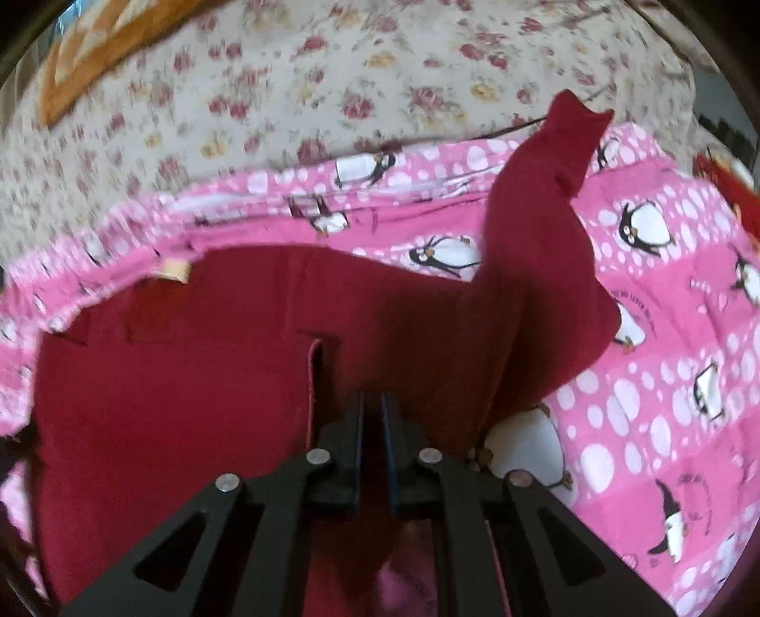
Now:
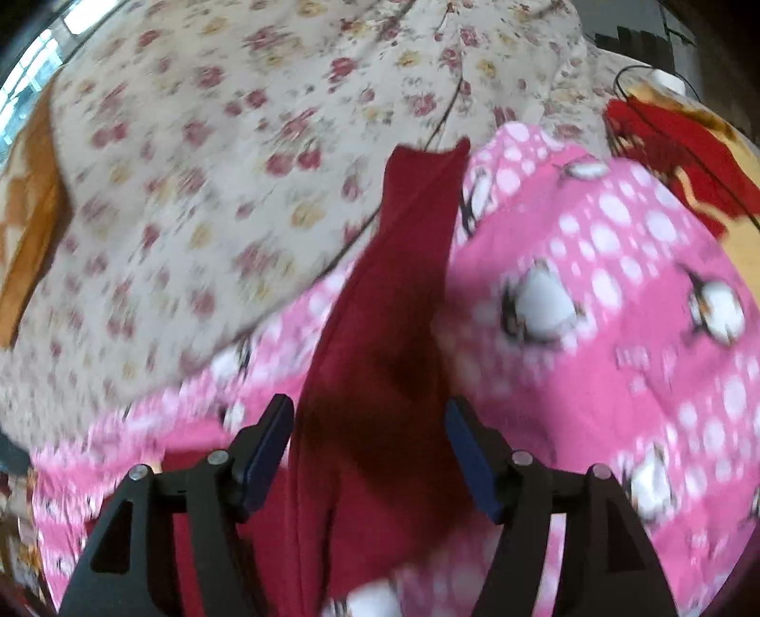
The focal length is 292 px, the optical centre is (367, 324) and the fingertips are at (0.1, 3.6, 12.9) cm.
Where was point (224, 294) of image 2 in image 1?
[386, 108]
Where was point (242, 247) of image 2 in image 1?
[421, 84]
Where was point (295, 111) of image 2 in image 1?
[490, 29]
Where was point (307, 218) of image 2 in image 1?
[485, 95]
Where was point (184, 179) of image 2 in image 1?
[375, 19]
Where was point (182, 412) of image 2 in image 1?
[267, 201]
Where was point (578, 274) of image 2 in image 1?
[673, 219]
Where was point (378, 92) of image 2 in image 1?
[556, 54]
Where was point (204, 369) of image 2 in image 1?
[324, 163]
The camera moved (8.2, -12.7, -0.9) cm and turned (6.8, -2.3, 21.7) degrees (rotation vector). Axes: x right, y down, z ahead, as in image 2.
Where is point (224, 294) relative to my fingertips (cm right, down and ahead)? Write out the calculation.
Same point in image 1: (386, 108)
Lens distortion: too large to triangulate
Estimated depth: about 22.7 cm
Right of the camera: about -12.2 cm
Down from the camera: about -2.6 cm
Offset = (right, down, depth) - fingertips = (-12.2, -2.6, 22.7) - (0.1, 3.6, 12.9) = (-12.3, -6.2, 9.8) cm
Is that point where the fingertips would close? no
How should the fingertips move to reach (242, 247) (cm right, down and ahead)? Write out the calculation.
Same point in image 1: (421, 84)
Lens distortion: too large to triangulate
Estimated depth: about 22.2 cm
Right of the camera: about -10.4 cm
Down from the camera: about -6.4 cm
Offset = (right, down, depth) - fingertips = (-10.4, -6.4, 22.2) - (0.1, 3.6, 12.9) = (-10.5, -10.0, 9.3) cm
Is that point where the fingertips would close? no
